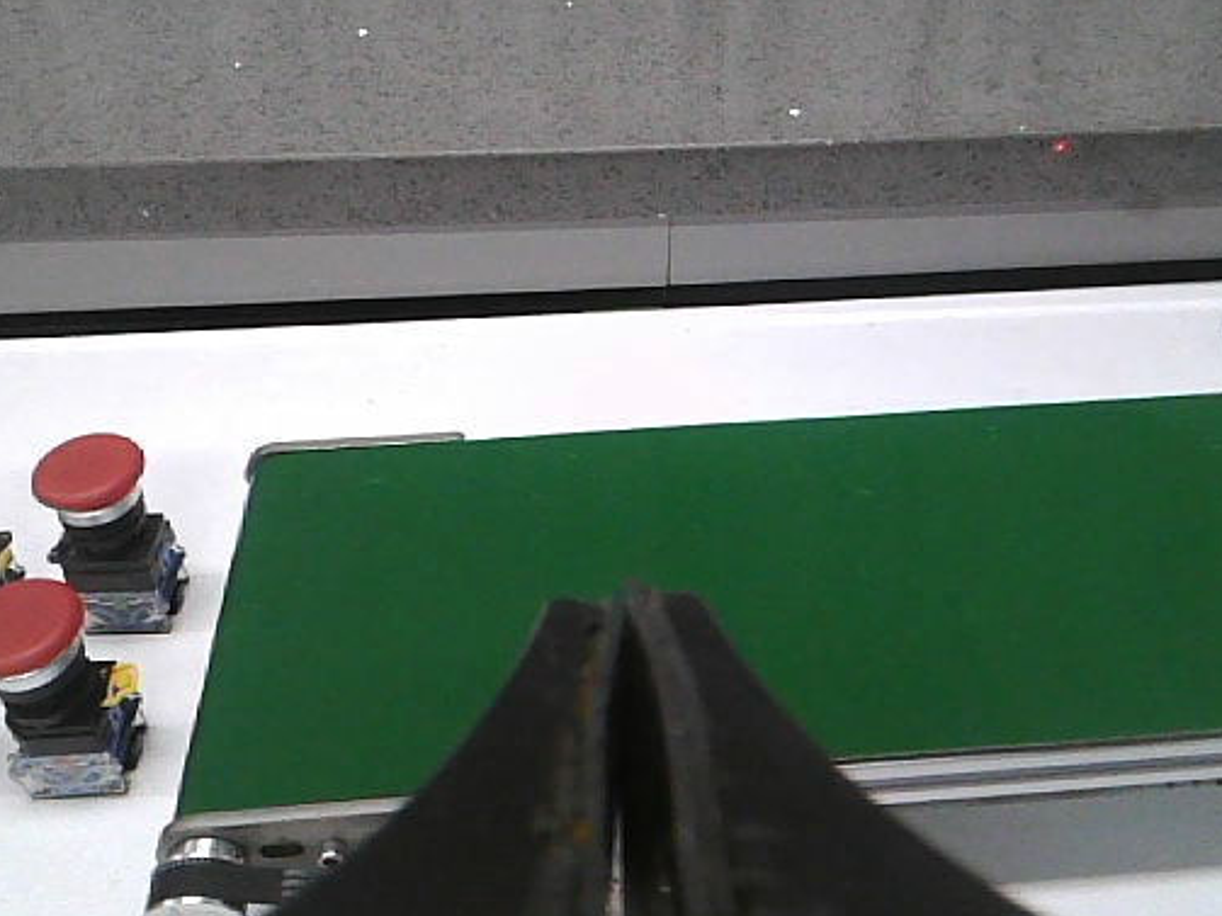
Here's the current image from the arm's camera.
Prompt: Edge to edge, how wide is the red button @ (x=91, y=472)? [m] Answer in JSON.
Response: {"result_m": 0.036}

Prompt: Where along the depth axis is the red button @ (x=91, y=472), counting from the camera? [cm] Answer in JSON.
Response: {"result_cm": 42.3}

